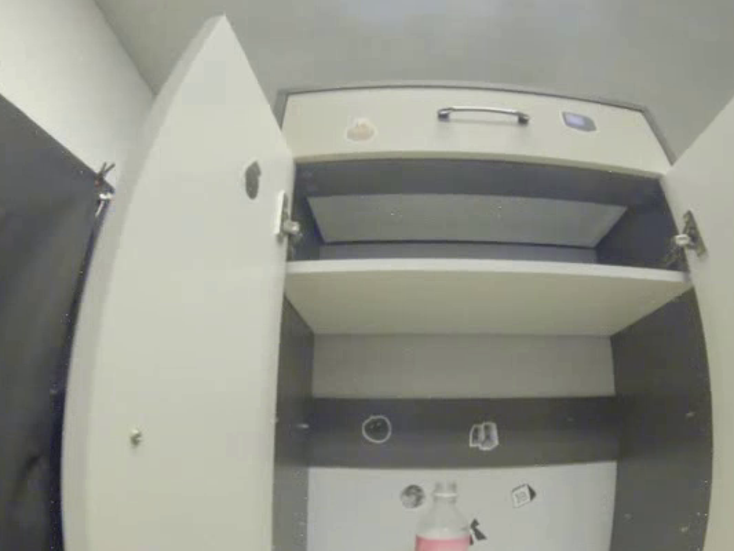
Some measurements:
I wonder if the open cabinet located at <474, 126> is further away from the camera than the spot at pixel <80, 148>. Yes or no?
no
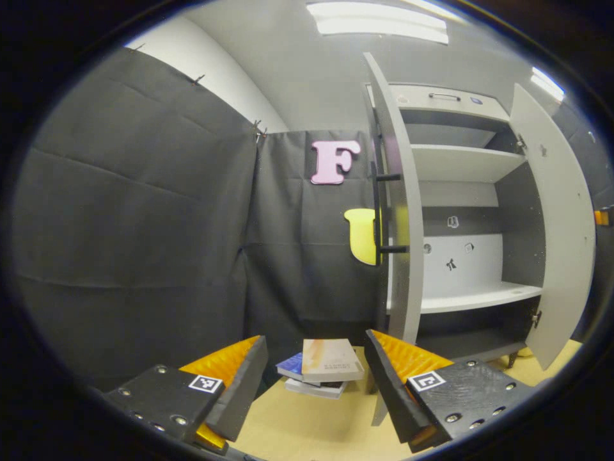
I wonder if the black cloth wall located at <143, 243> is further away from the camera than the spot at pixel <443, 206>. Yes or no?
no
